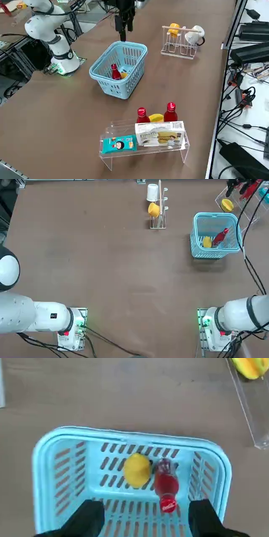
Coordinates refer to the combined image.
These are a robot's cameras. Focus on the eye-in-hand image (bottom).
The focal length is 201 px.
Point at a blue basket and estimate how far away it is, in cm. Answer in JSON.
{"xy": [40, 470], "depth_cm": 31.9}
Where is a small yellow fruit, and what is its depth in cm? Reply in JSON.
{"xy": [137, 470], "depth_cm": 44.9}
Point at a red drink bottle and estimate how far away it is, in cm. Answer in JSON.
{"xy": [165, 486], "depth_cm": 37.1}
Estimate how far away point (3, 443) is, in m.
0.490
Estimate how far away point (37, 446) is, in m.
0.308
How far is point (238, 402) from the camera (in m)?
0.480
